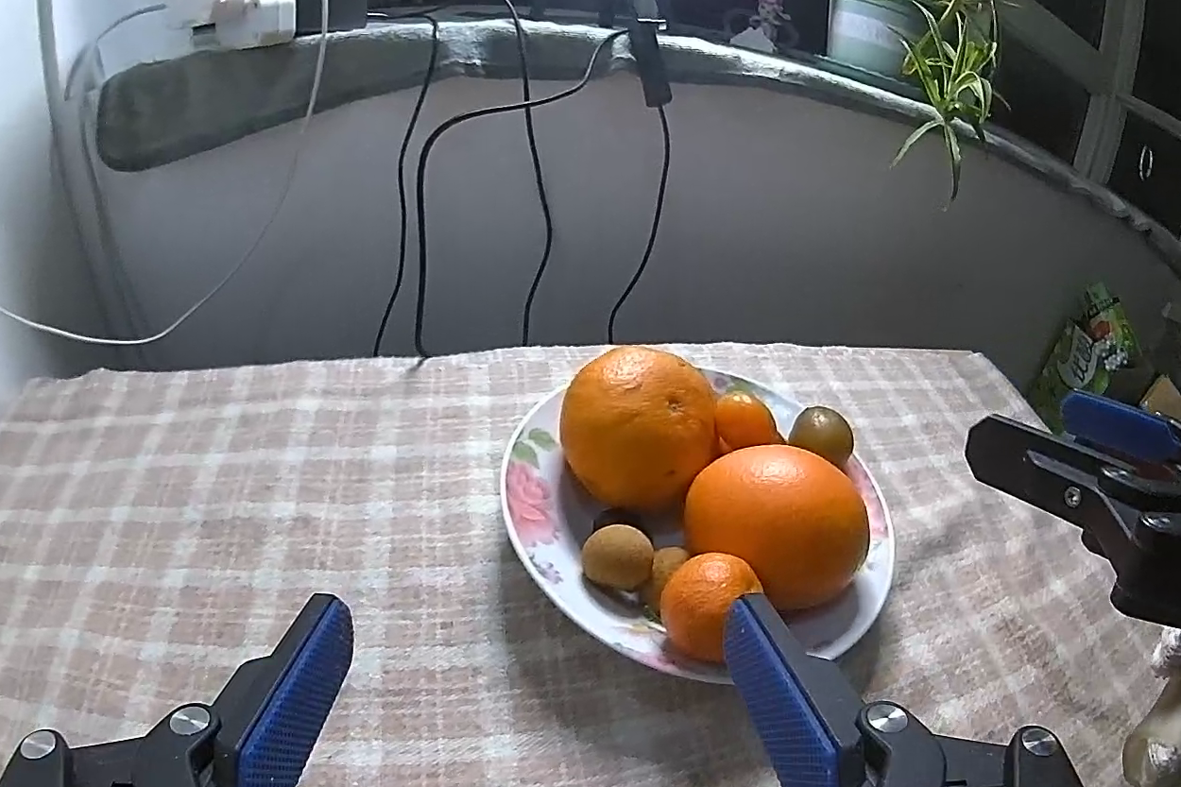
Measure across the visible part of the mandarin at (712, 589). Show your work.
True span ≈ 3.8 cm
Endpoints: (678, 654), (731, 554)
Span in pixels = √((731 - 678)² + (654 - 554)²) = 113 px
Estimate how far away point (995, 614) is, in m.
0.223
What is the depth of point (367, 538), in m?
0.252
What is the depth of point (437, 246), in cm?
45.0
